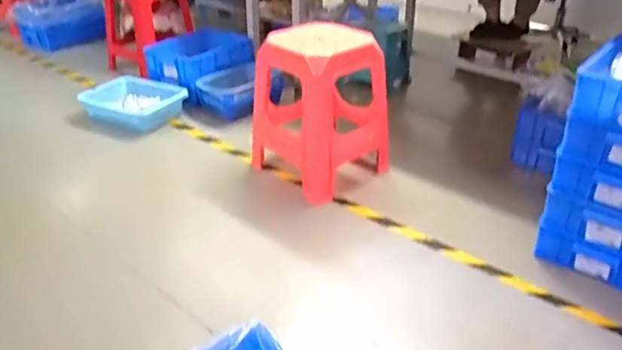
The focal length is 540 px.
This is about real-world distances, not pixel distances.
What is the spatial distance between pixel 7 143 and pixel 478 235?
169.3 centimetres

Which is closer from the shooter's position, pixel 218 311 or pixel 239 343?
pixel 239 343

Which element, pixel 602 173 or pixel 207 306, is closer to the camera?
pixel 602 173

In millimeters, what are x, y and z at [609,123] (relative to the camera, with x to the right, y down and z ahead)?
(658, -114, 1200)

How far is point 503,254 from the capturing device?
1449mm

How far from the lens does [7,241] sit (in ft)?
5.25

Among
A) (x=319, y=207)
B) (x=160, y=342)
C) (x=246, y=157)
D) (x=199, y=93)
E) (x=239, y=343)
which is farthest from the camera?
(x=199, y=93)

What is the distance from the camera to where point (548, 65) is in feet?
7.15

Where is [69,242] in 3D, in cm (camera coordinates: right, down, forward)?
(-72.7, 20.3, 164.1)

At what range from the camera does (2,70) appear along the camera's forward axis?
248.6cm

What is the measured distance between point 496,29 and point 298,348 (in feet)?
6.08

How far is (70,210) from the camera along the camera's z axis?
178.2cm

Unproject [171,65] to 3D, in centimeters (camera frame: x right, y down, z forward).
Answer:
(-56.2, -44.0, 219.0)

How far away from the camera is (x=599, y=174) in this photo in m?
1.26

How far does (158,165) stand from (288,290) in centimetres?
74.0

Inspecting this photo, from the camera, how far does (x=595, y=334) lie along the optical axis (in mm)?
1252

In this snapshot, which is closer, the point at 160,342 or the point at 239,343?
the point at 239,343

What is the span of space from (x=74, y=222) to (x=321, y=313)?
0.84 meters

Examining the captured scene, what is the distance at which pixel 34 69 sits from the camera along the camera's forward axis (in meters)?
2.52

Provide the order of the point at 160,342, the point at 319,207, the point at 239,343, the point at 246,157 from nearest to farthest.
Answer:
the point at 239,343 → the point at 160,342 → the point at 319,207 → the point at 246,157

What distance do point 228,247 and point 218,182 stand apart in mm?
394

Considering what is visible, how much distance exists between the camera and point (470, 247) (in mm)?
1471

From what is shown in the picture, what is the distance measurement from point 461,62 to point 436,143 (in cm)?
51.2
